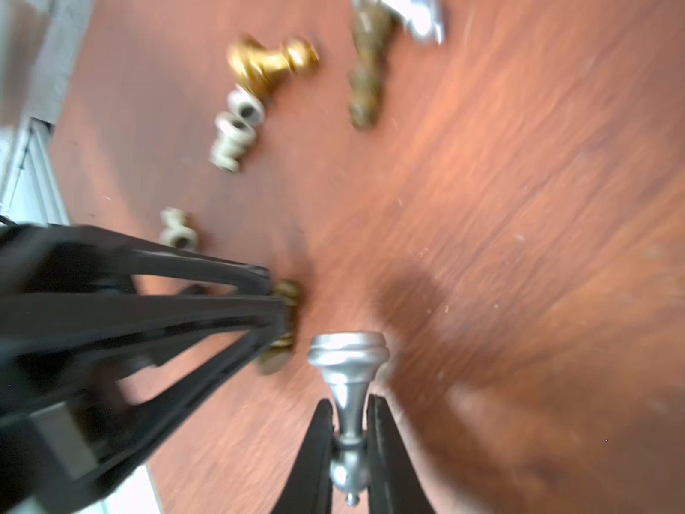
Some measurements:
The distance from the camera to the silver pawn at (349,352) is 3.3 in.
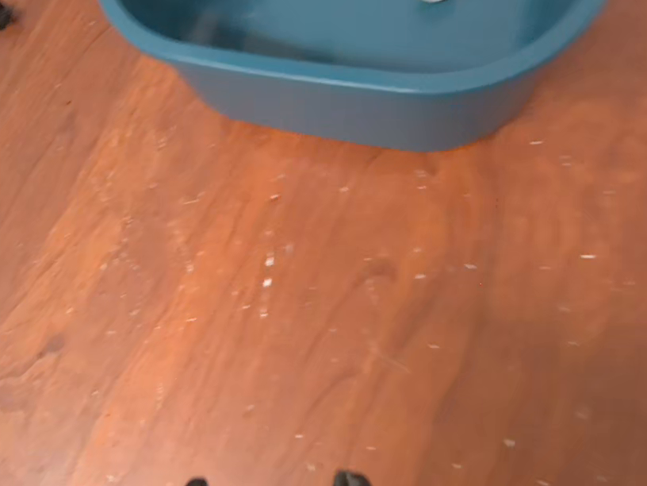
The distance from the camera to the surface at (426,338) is 7.4 in.
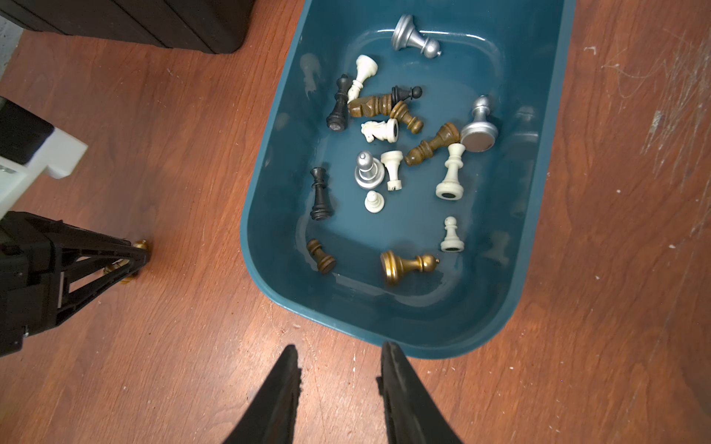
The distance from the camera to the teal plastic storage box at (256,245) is 6.5 in.
